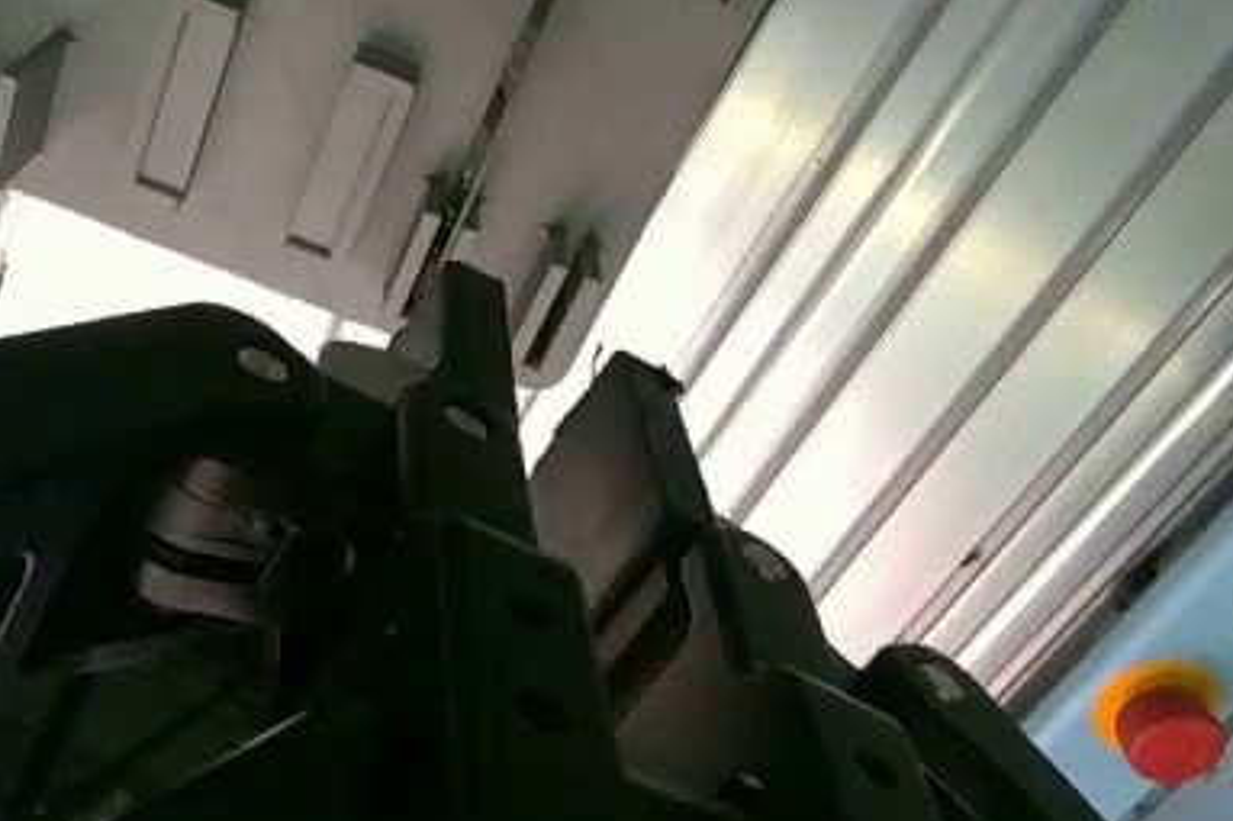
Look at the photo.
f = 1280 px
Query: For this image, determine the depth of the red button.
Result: Roughly 0.379 m
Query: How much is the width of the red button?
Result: Roughly 0.028 m
